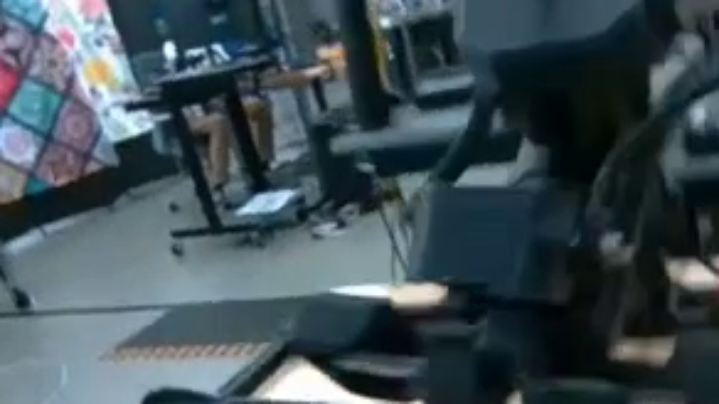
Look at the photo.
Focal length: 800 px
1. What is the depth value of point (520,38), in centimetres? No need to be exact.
26 centimetres
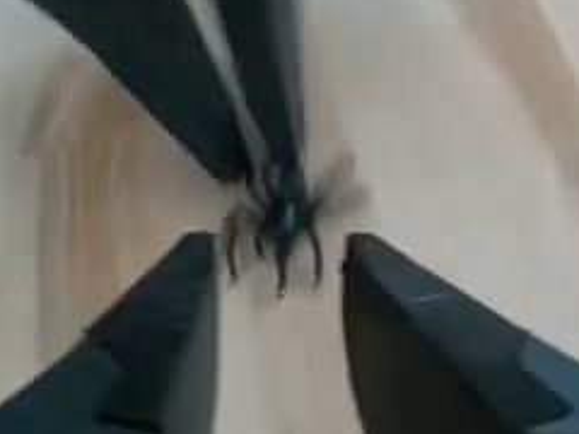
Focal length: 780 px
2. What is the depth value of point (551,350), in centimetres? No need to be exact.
8 centimetres
